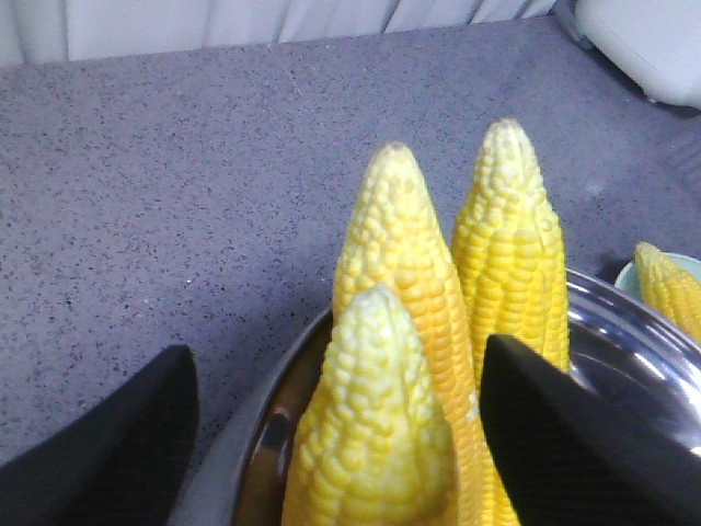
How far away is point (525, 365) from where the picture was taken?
102 millimetres

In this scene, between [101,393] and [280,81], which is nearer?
[101,393]

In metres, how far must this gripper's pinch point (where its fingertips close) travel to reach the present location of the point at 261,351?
0.209

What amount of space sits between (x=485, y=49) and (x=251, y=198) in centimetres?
36.8

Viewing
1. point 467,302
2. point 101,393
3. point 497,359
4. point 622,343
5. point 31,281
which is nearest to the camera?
point 497,359

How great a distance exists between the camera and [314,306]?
0.350 metres

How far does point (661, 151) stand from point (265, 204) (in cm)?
46.9

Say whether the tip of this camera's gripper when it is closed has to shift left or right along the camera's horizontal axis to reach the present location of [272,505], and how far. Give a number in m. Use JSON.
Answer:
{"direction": "left", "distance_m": 0.018}

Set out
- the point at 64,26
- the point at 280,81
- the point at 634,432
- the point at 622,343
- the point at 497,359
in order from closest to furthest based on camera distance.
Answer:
the point at 634,432, the point at 497,359, the point at 622,343, the point at 64,26, the point at 280,81

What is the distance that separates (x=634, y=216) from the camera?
20.41 inches

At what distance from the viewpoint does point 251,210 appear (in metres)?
0.377

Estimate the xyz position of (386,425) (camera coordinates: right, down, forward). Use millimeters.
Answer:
(10, 38, 112)

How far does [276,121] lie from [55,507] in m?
0.397

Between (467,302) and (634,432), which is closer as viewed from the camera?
(634,432)

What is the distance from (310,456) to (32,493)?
6.3 centimetres

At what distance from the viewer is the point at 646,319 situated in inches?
9.64

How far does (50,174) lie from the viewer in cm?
34.3

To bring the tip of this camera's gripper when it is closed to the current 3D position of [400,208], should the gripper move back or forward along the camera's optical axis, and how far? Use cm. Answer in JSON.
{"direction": "forward", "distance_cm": 3.0}

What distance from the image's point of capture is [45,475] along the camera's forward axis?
6.9 centimetres

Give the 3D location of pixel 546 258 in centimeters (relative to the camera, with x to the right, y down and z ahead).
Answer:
(7.1, 0.6, 18.5)

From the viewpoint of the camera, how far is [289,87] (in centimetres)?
46.6

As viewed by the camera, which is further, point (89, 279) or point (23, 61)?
point (23, 61)

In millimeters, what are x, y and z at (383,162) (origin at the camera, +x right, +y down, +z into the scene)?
(13, -22, 150)

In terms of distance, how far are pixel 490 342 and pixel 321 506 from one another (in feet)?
0.164

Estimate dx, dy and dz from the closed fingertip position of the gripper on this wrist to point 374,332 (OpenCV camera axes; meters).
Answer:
(0.007, -0.011, -0.010)

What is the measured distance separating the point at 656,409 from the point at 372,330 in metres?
0.203

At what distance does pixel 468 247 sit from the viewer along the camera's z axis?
190mm
